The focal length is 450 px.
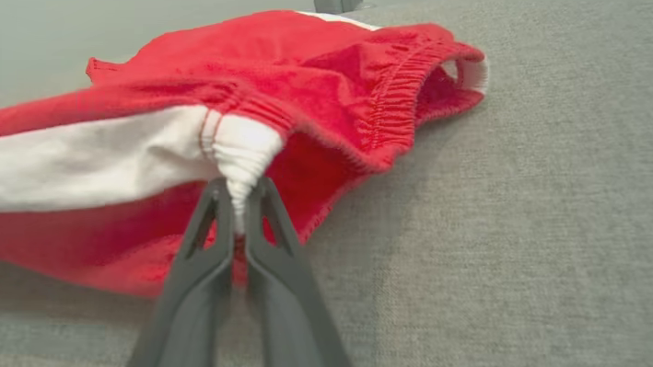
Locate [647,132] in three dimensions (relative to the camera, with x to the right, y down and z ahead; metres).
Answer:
(0.129, -0.021, 0.215)

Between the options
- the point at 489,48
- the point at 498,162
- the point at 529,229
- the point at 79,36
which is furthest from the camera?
the point at 79,36

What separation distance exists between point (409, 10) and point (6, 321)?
13.23 inches

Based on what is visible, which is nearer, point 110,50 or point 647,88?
point 647,88

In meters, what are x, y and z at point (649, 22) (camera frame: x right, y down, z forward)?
(0.173, -0.088, 0.280)

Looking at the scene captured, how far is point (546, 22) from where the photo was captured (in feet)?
0.99

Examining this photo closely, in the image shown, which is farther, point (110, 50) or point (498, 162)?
point (110, 50)

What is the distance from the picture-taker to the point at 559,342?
0.16 m

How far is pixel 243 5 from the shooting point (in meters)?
0.68

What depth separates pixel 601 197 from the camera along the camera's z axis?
0.19m

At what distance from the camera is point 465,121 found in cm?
23.7

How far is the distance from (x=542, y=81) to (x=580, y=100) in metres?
0.02

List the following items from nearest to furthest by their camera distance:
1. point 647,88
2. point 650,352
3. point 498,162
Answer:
point 650,352
point 498,162
point 647,88

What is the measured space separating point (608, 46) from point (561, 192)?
11.7 centimetres

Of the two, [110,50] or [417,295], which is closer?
[417,295]

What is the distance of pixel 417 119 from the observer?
225mm

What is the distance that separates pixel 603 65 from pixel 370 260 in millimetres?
162

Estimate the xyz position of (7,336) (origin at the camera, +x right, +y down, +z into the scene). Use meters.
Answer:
(-0.144, 0.072, 0.187)

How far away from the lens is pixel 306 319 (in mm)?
69

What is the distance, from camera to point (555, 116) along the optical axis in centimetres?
23.0

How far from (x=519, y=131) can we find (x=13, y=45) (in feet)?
2.95

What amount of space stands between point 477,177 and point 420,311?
6.9cm

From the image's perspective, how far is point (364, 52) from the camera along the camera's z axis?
21.3 cm
